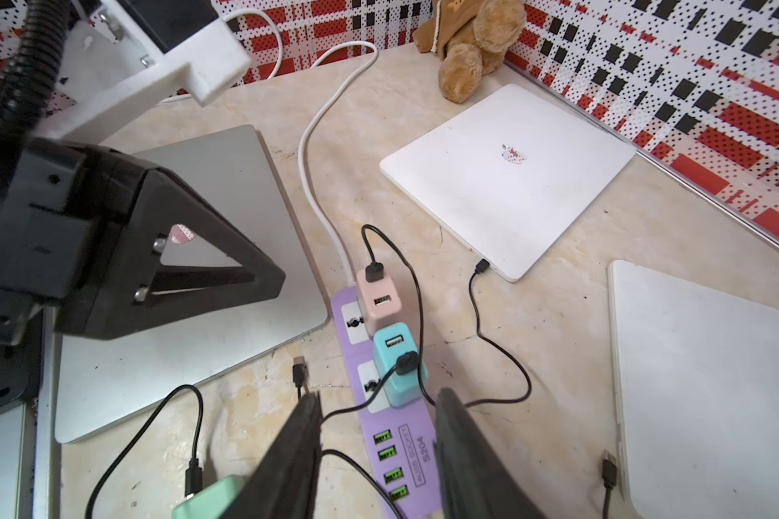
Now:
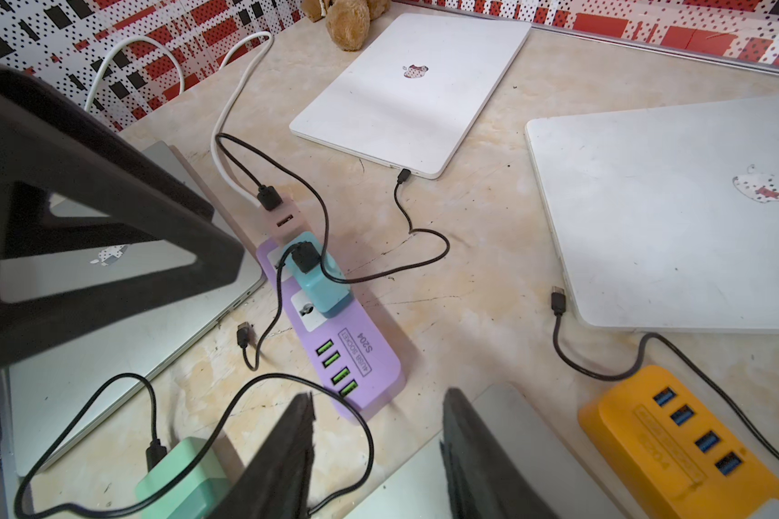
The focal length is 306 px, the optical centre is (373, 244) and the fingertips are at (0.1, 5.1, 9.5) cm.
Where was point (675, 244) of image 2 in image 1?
[741, 464]
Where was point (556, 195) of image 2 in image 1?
[629, 355]
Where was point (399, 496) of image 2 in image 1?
out of view
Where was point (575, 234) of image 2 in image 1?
[641, 408]
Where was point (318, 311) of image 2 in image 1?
[386, 398]
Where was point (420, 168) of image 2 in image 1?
[500, 266]
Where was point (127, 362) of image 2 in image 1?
[180, 359]
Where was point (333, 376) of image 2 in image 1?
[386, 472]
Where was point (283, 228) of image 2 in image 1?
[379, 307]
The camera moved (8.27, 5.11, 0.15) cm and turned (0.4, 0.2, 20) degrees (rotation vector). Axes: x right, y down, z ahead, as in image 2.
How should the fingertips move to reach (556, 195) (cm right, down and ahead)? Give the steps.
Match in image 1: (629, 355)
Lens distortion: small
Without the rotation = (629, 355) rotated by (-0.4, -0.2, -20) degrees = (650, 263)
Disparity in x = 650 − 556 = 94 px
Pixels from centre = 650 − 373 = 277 px
Depth = (focal length × move right − pixels from centre × move ahead) ÷ disparity = (306 × 8.27 − 277 × 0.15) ÷ 94 = (2530.62 − 41.55) ÷ 94 = 2489.07 ÷ 94 = 26.5 cm
Right of the camera ≈ 15.8 cm
Down from the camera ≈ -3.9 cm
Offset = (right, down, depth) − fingertips = (15.8, -3.9, 26.5) − (0.1, 5.1, 9.5) = (15.7, -9.0, 17.0) cm
Between the fingers? no
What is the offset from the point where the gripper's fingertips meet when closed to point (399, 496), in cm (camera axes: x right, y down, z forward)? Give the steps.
Match in image 1: out of view, so can't triangulate
Depth by eye ≈ 17.6 cm
Right of the camera ≈ 1.5 cm
Down from the camera ≈ 13.5 cm
Offset = (right, down, depth) − fingertips = (1.5, 13.5, 17.6) − (0.1, 5.1, 9.5) = (1.4, 8.4, 8.1) cm
Between the fingers? no
